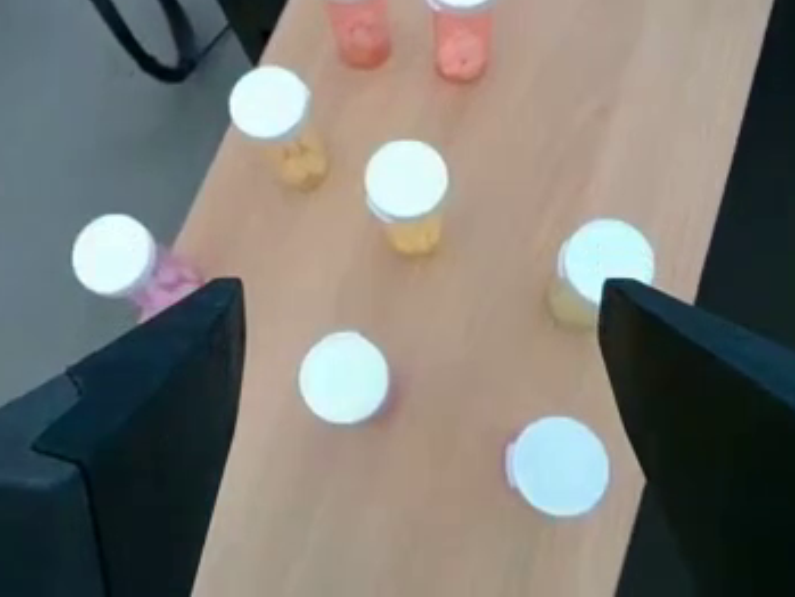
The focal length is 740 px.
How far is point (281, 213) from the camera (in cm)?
30.0
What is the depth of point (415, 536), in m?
0.25
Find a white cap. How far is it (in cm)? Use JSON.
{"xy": [556, 459], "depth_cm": 20.1}
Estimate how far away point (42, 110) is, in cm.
145.9
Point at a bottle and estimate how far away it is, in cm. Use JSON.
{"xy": [272, 94], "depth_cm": 25.1}
